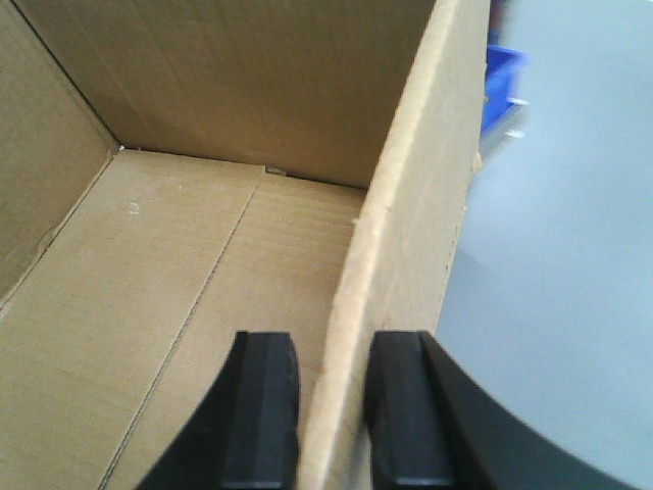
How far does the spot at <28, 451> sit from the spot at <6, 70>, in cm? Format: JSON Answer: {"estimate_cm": 22.8}
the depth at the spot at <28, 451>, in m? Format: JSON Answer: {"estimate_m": 0.286}
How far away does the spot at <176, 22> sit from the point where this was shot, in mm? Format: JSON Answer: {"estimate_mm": 272}
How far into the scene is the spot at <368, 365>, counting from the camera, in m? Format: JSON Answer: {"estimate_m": 0.098}
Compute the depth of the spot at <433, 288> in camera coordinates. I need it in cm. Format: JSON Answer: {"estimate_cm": 19.0}
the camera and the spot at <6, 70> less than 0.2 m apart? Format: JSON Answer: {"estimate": false}
